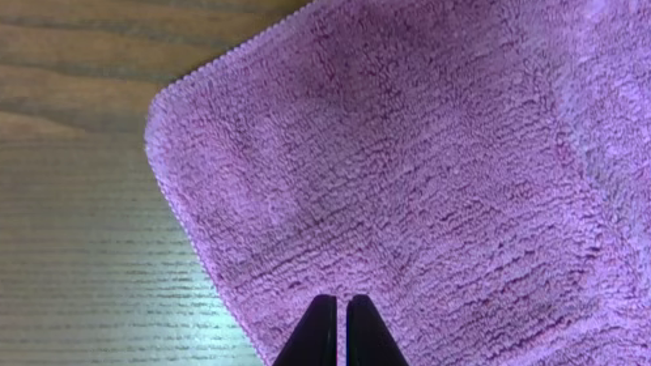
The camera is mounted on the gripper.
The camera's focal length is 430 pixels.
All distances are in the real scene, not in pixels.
Based on this photo, what's the distance between the spot at pixel x=426, y=127 and the spot at pixel x=532, y=203? Use a full sentence.
As the crow flies, the spot at pixel x=426, y=127 to the spot at pixel x=532, y=203 is 2.1 inches.

Between the spot at pixel x=8, y=165 and the spot at pixel x=26, y=256, what's the distance? Use a full sentence.
The estimated distance from the spot at pixel x=26, y=256 to the spot at pixel x=8, y=165 is 1.4 inches.

Please estimate how far the spot at pixel x=277, y=94 lies from the spot at pixel x=41, y=345. Use a full sentence.
The distance of the spot at pixel x=277, y=94 from the spot at pixel x=41, y=345 is about 5.4 inches.

The spot at pixel x=41, y=345 is how far from the camera? Use a full sentence.
Judging by eye, the spot at pixel x=41, y=345 is 6.8 inches from the camera.

Give me the depth of the spot at pixel x=532, y=203. Use a full sentence.
In camera coordinates, the spot at pixel x=532, y=203 has a depth of 6.5 inches.

What depth would a depth sensor at the camera report for the spot at pixel x=26, y=256? Use a full sentence.
Relative to the camera, the spot at pixel x=26, y=256 sits at a depth of 6.6 inches.

